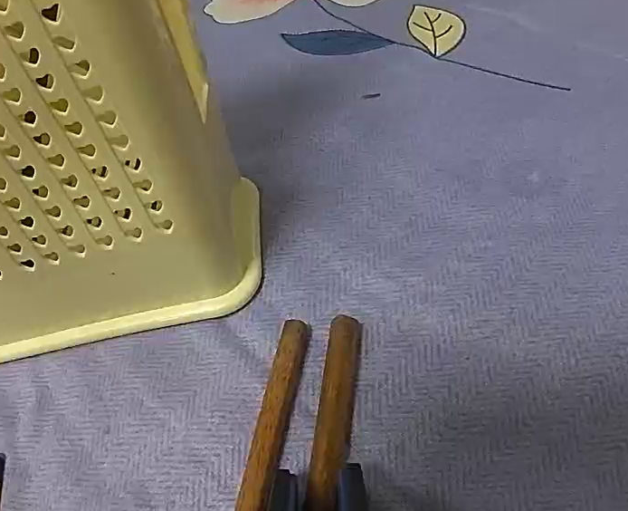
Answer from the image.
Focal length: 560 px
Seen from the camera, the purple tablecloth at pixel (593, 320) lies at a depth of 13.9 cm.
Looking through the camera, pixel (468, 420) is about 12.8 cm away.
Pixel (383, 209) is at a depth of 18.4 cm.
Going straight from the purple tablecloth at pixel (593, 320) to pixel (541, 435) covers 3.8 cm.
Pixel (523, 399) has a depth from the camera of 12.9 cm.
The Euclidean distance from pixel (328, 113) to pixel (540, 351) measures 13.6 cm.
